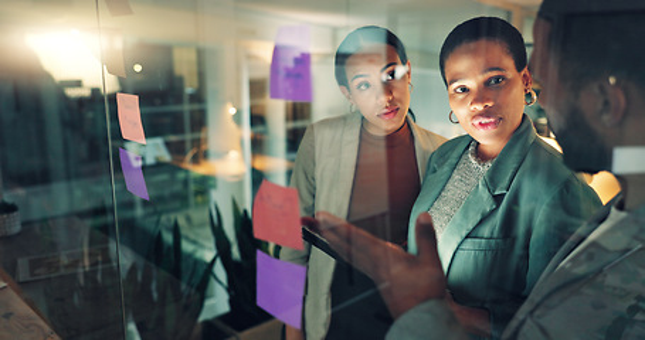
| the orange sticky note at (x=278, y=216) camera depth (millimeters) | 642 |
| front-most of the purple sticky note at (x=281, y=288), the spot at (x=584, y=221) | spot at (x=584, y=221) |
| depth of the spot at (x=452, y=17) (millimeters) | 457 |
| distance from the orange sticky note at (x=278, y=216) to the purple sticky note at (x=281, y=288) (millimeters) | 92 |
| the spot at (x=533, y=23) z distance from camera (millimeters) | 425 |
